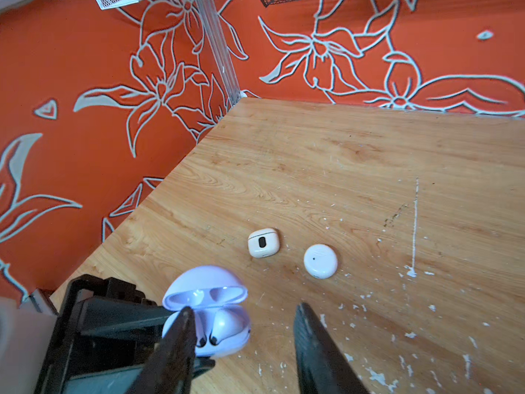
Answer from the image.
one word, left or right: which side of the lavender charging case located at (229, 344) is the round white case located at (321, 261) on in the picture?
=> Right.
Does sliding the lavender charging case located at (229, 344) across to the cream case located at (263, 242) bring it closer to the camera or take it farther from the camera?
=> Farther.
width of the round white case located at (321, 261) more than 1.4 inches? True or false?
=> True.
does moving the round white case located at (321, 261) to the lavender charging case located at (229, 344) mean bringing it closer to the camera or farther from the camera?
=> Closer.
